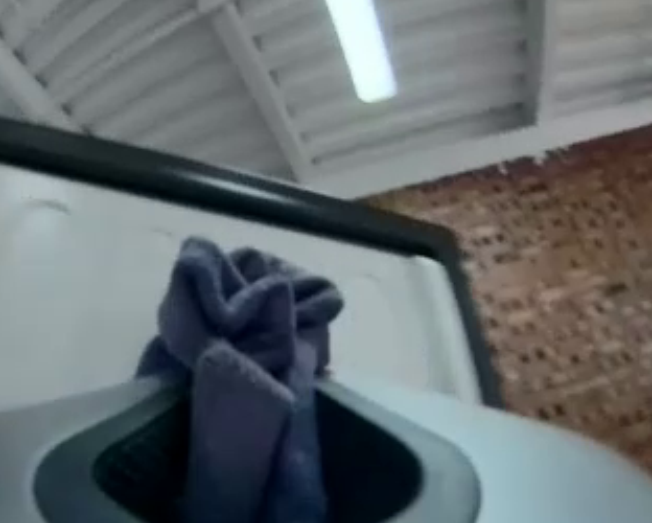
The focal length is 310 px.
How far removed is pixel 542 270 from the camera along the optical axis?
4.887 ft

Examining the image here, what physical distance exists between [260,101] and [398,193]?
1034 mm

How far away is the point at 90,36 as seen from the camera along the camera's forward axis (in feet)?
4.19

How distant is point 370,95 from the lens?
1469 millimetres

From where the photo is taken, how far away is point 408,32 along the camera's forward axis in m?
1.58

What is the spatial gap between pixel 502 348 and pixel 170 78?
7.759 feet

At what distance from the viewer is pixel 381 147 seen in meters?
2.23

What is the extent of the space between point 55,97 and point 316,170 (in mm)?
2074

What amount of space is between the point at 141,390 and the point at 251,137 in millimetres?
2253

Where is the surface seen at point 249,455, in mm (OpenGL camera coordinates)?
(-20, -58, -85)

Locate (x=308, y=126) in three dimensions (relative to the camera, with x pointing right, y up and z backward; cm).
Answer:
(-10.2, 93.9, -207.5)

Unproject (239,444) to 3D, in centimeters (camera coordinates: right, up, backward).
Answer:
(-2.3, -5.4, -8.4)

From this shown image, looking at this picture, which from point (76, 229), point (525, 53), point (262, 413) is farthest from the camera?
point (525, 53)

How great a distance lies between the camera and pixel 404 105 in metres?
2.00

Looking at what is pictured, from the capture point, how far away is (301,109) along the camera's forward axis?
6.420 ft

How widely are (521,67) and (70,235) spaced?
8.454 feet

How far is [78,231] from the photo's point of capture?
13.5cm

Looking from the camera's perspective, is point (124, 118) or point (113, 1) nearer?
point (113, 1)

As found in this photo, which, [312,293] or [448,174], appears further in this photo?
[448,174]

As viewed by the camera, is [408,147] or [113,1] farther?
[408,147]

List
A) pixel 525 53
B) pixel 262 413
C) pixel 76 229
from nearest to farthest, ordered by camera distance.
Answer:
pixel 262 413 < pixel 76 229 < pixel 525 53

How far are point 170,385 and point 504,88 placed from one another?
2.57 meters

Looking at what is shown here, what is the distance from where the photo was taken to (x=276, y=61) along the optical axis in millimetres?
1658
